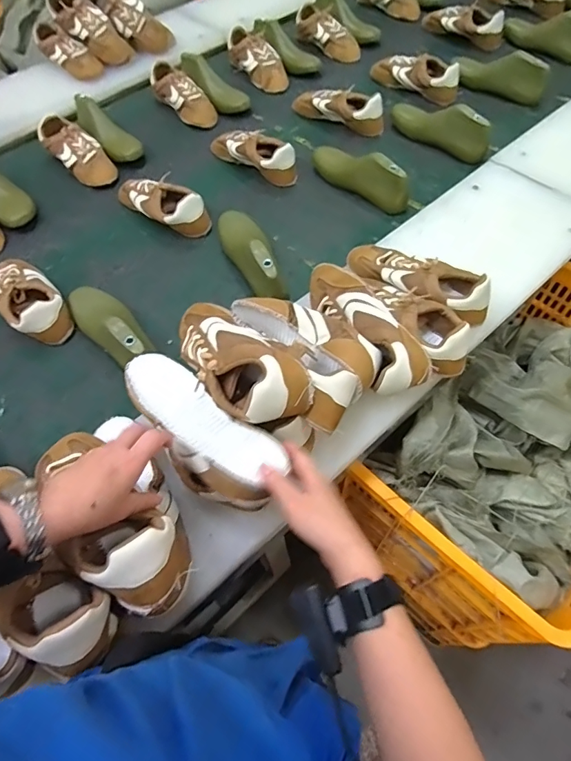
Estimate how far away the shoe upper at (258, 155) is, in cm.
96.2
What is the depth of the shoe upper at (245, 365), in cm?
53.2
